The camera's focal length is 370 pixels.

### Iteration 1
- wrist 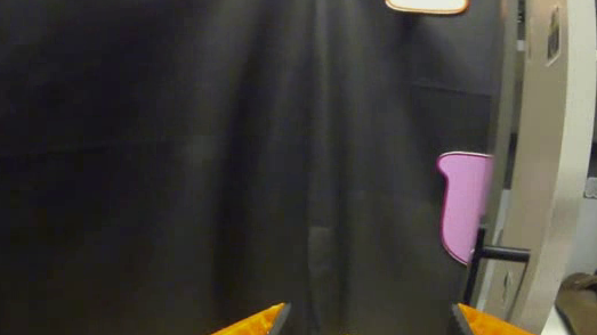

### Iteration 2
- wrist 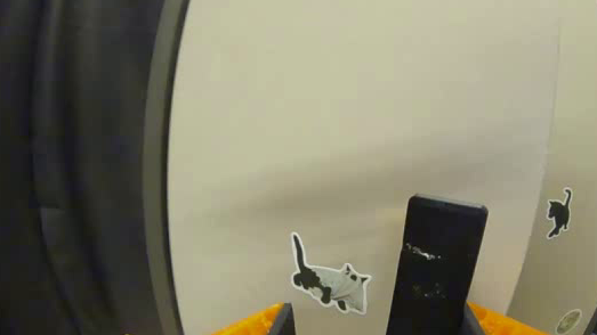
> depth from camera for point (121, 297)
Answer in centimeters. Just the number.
75.2
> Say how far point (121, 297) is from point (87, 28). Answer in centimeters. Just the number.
66.0
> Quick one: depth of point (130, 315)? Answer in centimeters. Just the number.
77.1
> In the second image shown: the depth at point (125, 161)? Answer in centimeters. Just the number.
68.3
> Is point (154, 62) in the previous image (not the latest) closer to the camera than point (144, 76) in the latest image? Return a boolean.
True
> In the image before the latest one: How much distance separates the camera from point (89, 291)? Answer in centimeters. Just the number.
36.3
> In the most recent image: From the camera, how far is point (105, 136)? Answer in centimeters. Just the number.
66.2
